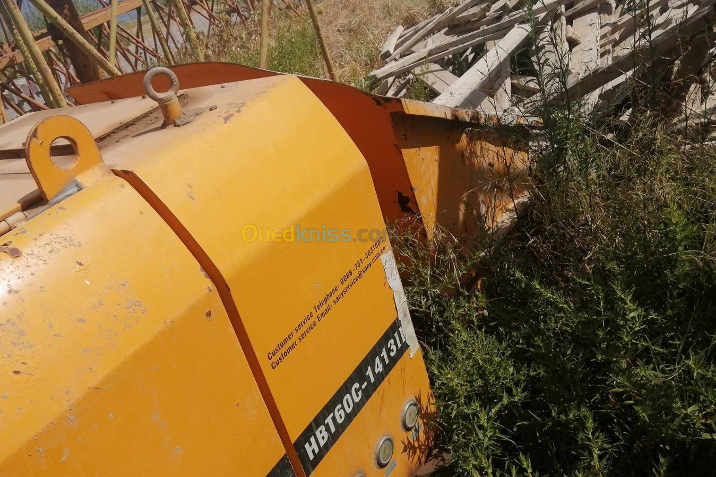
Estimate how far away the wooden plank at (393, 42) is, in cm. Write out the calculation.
Edges: (400, 25), (382, 59)
Actual size ~ 44.8 cm
Size in the image = sqrt((400 - 382)**2 + (59 - 25)**2) = 38 px
Focal length ~ 530 px
Distance = focal length * actual size / size in the image = 530 * 44.8 / 38 = 624.8 cm
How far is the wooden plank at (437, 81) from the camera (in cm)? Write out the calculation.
Edges: (426, 66), (448, 88)
Actual size ~ 28.1 cm
Size in the image = sqrt((448 - 426)**2 + (88 - 66)**2) = 31 px
Distance = focal length * actual size / size in the image = 530 * 28.1 / 31 = 480.4 cm
